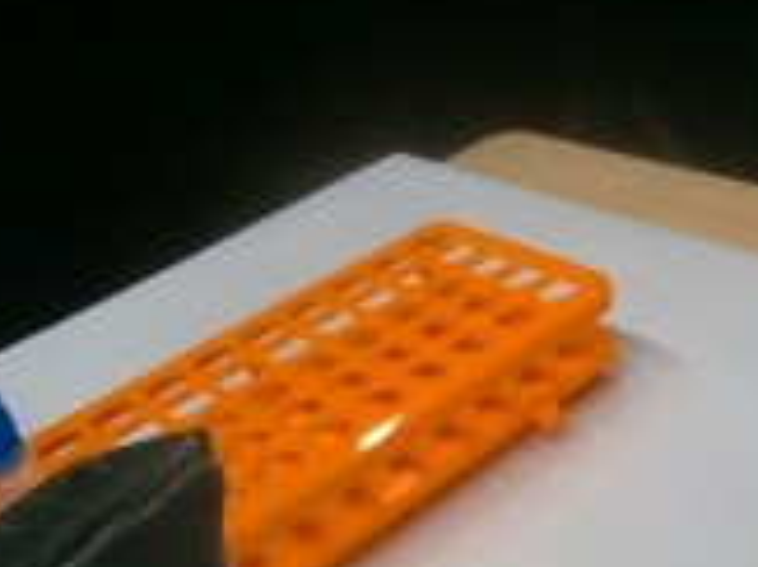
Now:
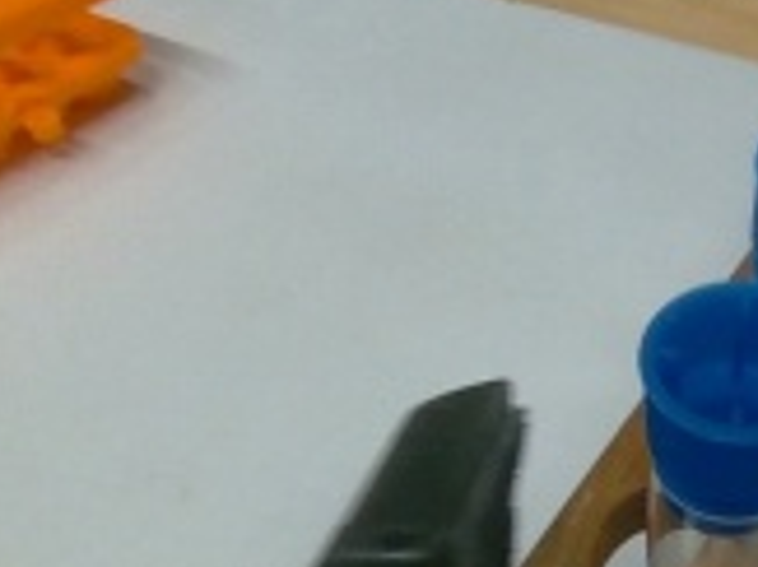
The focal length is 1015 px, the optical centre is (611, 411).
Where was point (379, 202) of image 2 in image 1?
out of view
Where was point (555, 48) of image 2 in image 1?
out of view
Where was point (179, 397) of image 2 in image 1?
out of view
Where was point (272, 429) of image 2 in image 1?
out of view
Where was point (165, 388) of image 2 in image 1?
out of view
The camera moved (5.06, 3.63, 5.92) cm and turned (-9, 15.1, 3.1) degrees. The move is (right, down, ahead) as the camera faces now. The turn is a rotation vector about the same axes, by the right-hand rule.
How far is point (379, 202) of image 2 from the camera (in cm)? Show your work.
Match in image 1: out of view, so can't triangulate
Depth ~ 31.1 cm
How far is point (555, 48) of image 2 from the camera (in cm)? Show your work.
Match in image 1: out of view, so can't triangulate
Depth ~ 37.3 cm
